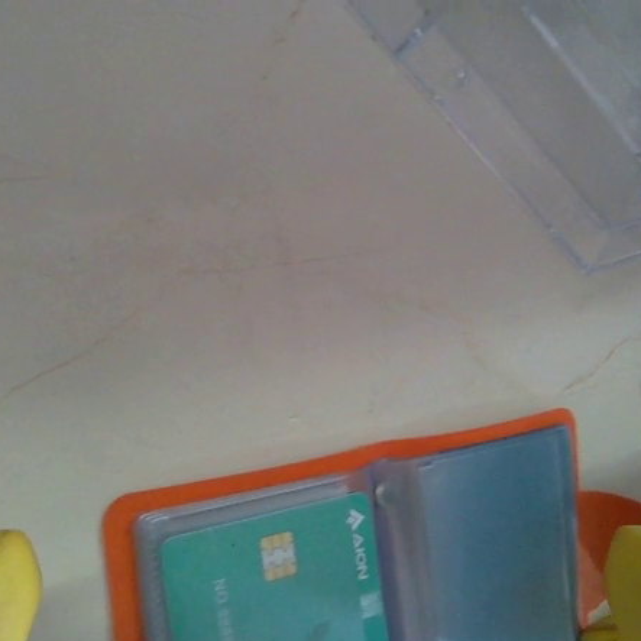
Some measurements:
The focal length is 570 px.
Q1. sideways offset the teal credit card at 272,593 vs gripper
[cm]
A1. Left 1.1 centimetres

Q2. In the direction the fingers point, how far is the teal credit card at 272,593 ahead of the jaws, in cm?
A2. About 3.0 centimetres

